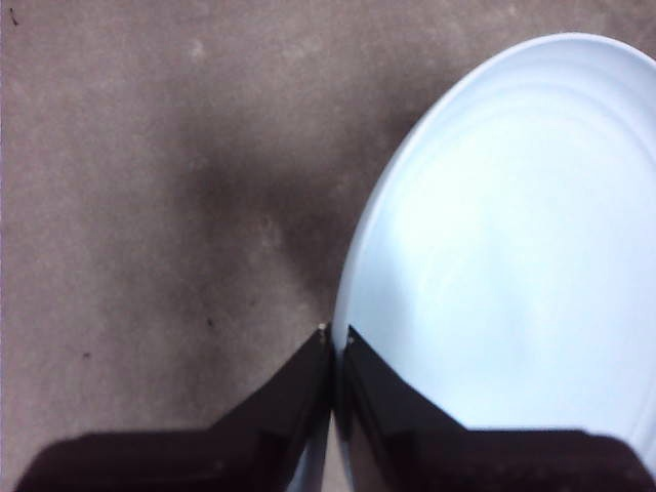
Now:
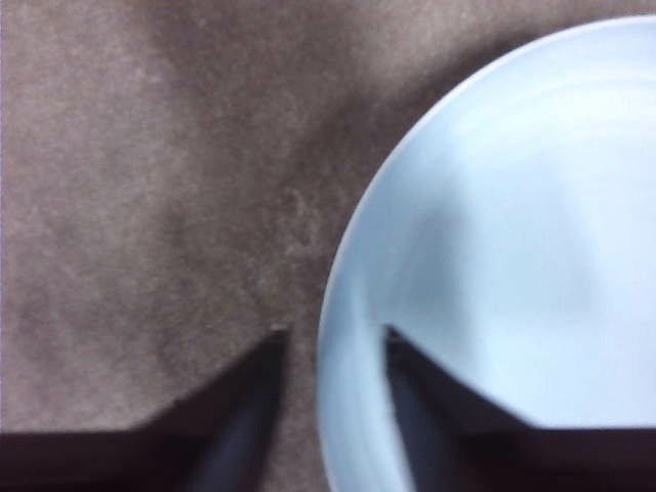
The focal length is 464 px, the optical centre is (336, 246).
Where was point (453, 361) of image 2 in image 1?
[348, 294]
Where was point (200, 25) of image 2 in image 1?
[219, 142]
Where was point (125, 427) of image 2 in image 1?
[179, 337]
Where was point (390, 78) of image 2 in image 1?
[311, 164]
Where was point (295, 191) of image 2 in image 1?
[267, 215]
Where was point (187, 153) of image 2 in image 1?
[212, 200]
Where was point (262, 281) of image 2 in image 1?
[251, 260]
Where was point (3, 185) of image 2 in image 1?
[116, 217]
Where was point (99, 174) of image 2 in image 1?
[167, 211]
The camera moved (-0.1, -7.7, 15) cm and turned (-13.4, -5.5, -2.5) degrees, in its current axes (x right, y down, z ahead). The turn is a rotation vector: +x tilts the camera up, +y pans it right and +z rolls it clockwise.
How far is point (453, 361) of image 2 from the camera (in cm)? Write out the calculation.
Match in image 1: (348, 294)
Lens distortion: small
With the camera's turn undone = (348, 294) rotated by (13.4, 5.5, 2.5) degrees = (393, 186)
Disparity in y = 186 − 361 = -175 px
Pixels from centre = 186 − 246 = -60 px
Depth = (focal length × move down − pixels from centre × move ahead) / disparity = (464 × (-7.7) − (-60) × 15) / (-175) = (-3572.8 − (-900)) / (-175) = -2672.8 / (-175) = 15.3 cm
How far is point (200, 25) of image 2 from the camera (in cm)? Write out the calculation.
Match in image 1: (219, 142)
Lens distortion: small
With the camera's turn undone = (219, 142) rotated by (13.4, 5.5, 2.5) degrees = (265, 18)
Disparity in x = 265 − 200 = 65 px
Pixels from centre = 265 − 336 = -71 px
Depth = (focal length × move right − pixels from centre × move ahead) / disparity = (464 × (-0.1) − (-71) × 15) / 65 = (-46.4 − (-1065)) / 65 = 1018.6 / 65 = 15.7 cm
